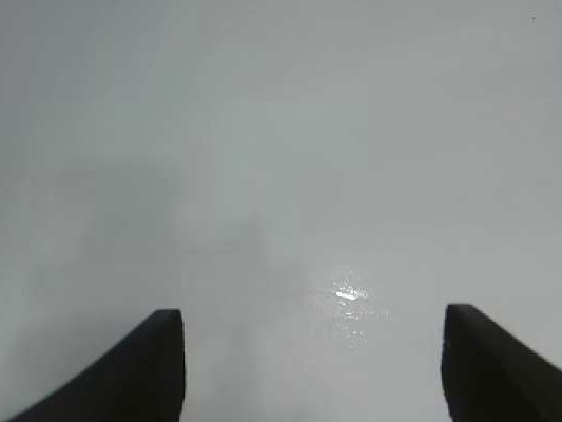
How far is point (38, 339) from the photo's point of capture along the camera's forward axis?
1.181ft

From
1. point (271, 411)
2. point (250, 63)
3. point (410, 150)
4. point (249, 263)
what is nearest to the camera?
point (271, 411)

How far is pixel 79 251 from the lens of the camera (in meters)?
0.395

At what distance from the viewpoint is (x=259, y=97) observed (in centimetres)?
47.9

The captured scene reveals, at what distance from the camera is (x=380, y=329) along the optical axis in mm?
355

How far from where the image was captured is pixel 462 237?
1.285 feet

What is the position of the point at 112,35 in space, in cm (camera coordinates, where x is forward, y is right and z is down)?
(53.3, -16.8, -17.5)

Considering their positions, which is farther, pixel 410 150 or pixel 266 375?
pixel 410 150

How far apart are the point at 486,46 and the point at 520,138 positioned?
119 mm

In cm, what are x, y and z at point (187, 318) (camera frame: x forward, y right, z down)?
(36.5, -6.4, 7.3)

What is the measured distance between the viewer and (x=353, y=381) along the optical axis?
1.106 feet

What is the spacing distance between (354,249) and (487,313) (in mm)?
101

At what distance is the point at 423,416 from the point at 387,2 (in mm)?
415

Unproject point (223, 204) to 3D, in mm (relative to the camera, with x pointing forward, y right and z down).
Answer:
(415, -45, -5)

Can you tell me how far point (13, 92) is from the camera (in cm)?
49.0

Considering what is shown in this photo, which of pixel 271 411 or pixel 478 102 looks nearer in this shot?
pixel 271 411

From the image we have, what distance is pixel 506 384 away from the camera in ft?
0.281

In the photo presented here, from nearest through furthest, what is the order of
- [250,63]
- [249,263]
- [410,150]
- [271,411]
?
[271,411], [249,263], [410,150], [250,63]

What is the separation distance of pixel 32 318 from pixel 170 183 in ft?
0.451

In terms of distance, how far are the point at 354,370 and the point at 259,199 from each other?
0.491 feet

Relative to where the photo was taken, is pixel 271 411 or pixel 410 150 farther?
pixel 410 150

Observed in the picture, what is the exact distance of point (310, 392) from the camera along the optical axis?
33.4 cm

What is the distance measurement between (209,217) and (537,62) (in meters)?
0.344
